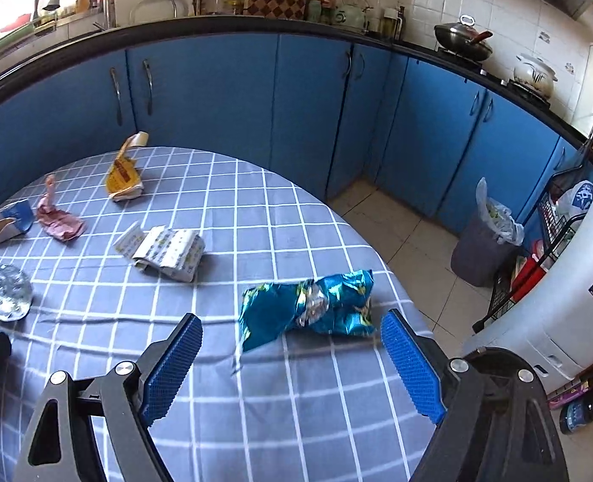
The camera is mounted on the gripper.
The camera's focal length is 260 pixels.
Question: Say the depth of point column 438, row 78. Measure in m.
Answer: roughly 0.840 m

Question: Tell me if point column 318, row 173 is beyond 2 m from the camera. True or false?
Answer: false

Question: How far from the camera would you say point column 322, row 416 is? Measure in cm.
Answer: roughly 11.4 cm

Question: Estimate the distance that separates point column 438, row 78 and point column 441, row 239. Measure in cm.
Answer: roughly 77.0 cm

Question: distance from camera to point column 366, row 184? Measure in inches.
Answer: roughly 55.4 in

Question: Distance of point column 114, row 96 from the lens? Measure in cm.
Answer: roughly 32.7 cm

